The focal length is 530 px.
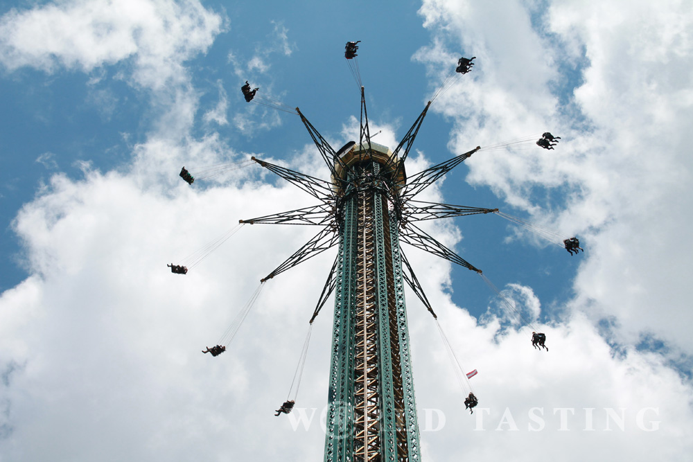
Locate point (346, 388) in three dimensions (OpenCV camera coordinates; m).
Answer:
(-0.02, 7.79, 26.14)

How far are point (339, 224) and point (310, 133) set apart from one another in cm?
707

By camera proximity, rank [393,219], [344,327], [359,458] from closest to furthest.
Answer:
[359,458], [344,327], [393,219]

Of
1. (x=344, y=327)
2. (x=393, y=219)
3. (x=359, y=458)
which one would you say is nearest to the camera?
(x=359, y=458)

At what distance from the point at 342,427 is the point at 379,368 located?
334cm

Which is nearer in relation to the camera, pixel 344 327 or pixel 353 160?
pixel 344 327

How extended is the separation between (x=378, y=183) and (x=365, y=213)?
344 centimetres

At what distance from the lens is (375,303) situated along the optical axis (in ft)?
96.8

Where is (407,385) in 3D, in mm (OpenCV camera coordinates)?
(3087, 7780, 26562)

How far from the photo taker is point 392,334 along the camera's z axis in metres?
28.8

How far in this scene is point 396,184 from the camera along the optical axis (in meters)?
39.9

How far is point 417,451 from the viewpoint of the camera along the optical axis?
2403 cm

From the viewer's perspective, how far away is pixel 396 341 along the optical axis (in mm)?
28719

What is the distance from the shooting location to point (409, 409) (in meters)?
25.6

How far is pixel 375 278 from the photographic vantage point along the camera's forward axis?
101 feet

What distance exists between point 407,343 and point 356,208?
11.3 meters

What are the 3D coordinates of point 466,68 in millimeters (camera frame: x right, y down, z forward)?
(8298, -11256, 36625)

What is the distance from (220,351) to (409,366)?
43.7 feet

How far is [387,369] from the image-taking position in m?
26.3

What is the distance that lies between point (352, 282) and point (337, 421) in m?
8.58

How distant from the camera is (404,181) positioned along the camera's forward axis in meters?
40.4

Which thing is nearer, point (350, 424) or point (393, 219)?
point (350, 424)

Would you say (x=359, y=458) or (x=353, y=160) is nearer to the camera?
(x=359, y=458)
